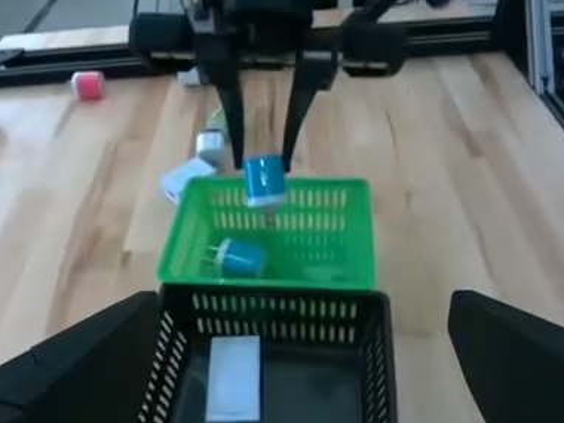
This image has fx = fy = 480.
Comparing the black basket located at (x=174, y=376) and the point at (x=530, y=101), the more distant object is the point at (x=530, y=101).
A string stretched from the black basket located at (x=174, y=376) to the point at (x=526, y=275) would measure 28.4 centimetres.
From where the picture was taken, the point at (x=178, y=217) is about 37.4 centimetres away.
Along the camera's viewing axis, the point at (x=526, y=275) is 39.0 centimetres out.
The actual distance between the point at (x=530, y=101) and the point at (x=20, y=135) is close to 61.1 centimetres.
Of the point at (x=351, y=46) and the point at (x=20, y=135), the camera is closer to the point at (x=351, y=46).
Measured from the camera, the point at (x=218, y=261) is 38.0 centimetres away.
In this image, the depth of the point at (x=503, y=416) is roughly 8.7 centimetres.
